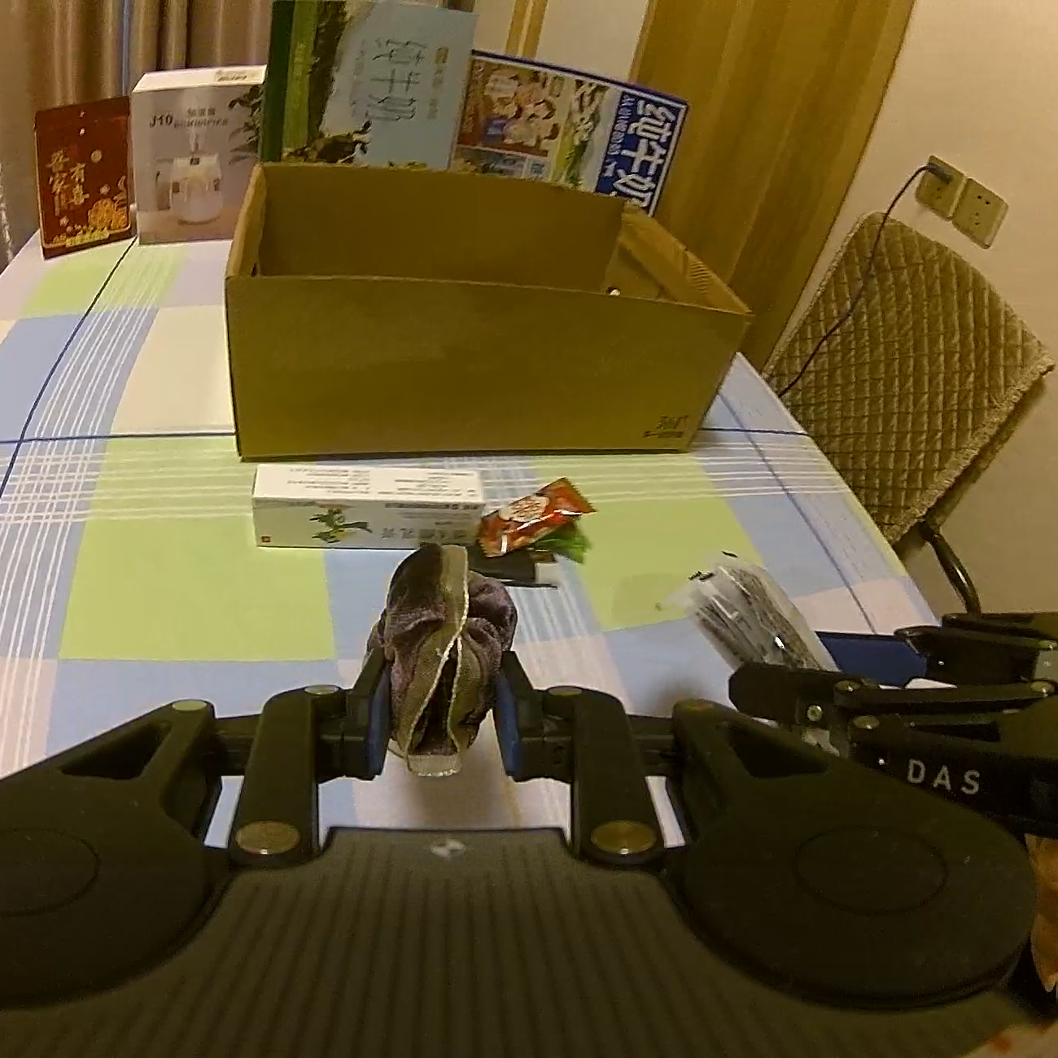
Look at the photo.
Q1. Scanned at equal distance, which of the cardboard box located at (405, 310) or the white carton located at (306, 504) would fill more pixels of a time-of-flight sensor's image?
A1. the cardboard box

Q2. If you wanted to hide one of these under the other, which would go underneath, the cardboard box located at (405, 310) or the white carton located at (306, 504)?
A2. the white carton

